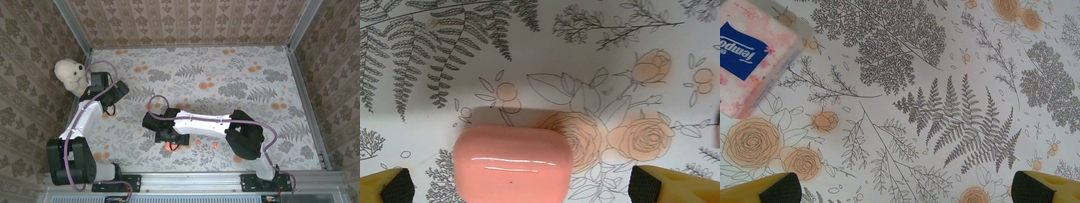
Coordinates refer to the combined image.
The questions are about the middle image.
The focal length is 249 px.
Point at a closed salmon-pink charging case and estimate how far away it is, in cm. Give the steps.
Location: (512, 168)
Edge pixels: (453, 163), (571, 172)
Size in pixels = sqrt((571 - 453)^2 + (172 - 163)^2) = 118 px
Real size ≈ 5.7 cm
Distance = focal length * real size / size in pixels = 249 * 5.7 / 118 = 12.0 cm
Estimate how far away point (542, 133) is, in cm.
12.3
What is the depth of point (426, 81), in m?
0.128
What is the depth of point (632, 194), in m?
0.093
